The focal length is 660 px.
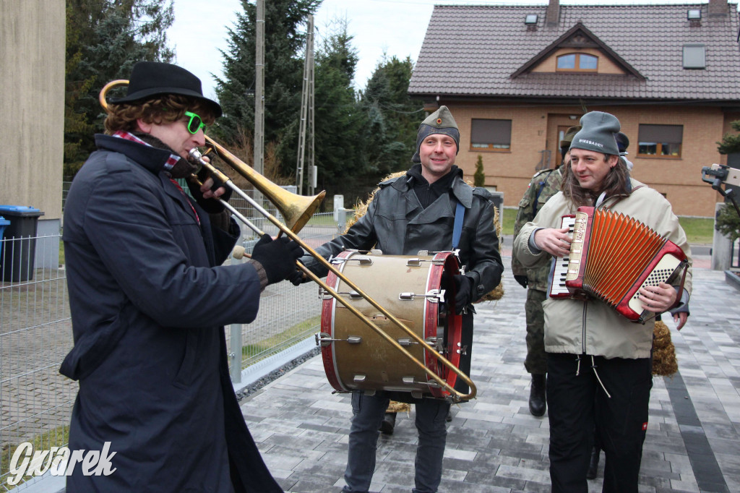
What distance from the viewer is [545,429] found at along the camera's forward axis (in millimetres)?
4867

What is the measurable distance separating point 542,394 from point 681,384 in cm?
175

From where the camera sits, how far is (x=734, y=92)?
2562 cm

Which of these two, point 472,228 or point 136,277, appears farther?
point 472,228

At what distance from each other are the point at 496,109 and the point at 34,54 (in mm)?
21034

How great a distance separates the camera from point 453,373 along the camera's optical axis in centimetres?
306

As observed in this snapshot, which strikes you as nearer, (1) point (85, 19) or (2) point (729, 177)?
(2) point (729, 177)

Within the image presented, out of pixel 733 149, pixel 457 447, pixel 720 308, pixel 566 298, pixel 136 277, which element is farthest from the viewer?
pixel 733 149

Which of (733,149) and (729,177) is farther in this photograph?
(733,149)

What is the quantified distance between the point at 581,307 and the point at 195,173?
192 centimetres

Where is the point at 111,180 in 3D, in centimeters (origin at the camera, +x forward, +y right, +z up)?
(200, -78, 20)

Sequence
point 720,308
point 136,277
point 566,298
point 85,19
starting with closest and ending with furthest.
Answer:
point 136,277
point 566,298
point 720,308
point 85,19

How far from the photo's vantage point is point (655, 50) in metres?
27.8

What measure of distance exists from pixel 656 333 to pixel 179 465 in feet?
11.2

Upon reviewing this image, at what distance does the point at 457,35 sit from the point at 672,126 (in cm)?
985

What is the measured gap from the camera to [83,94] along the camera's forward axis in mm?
27156

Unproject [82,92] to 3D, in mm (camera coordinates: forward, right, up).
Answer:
(25844, -11198, 6014)

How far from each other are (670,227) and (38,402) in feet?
11.6

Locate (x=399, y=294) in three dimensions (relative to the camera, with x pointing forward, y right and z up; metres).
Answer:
(2.91, 0.13, -0.21)

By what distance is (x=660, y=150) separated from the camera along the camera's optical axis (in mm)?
27422

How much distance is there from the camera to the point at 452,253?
314 centimetres

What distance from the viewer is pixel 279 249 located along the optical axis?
2223 mm

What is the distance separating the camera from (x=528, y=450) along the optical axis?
4.45 metres
